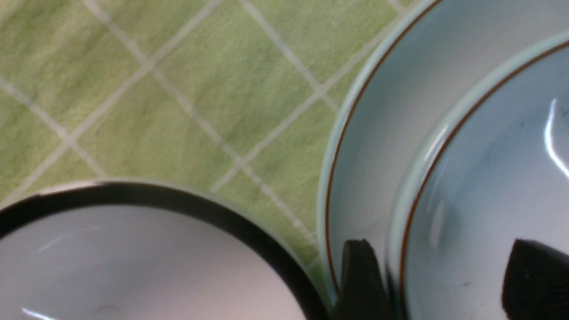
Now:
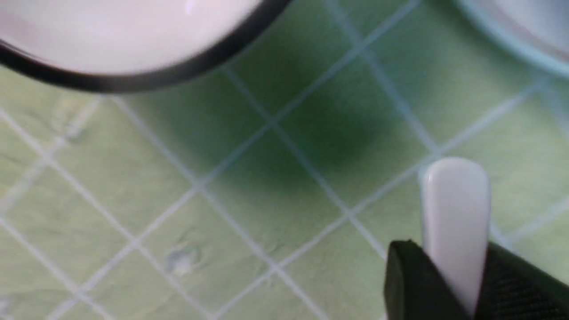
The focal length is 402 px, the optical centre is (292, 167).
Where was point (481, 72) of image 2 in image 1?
out of view
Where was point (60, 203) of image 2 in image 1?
out of view
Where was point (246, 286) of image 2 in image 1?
out of view
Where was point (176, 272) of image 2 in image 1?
out of view
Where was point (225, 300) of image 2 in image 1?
out of view
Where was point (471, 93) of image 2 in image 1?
out of view
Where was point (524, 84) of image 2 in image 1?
out of view
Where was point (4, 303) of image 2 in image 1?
out of view
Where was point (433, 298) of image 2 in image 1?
on the gripper
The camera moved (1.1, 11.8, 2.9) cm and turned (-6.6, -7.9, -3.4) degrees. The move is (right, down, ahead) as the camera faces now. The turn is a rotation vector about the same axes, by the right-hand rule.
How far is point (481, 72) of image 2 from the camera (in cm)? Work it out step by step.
Same point in image 1: out of view, so can't triangulate
Depth by eye ≈ 13.8 cm
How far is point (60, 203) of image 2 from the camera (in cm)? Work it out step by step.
Same point in image 1: out of view, so can't triangulate
Depth by eye ≈ 17.4 cm
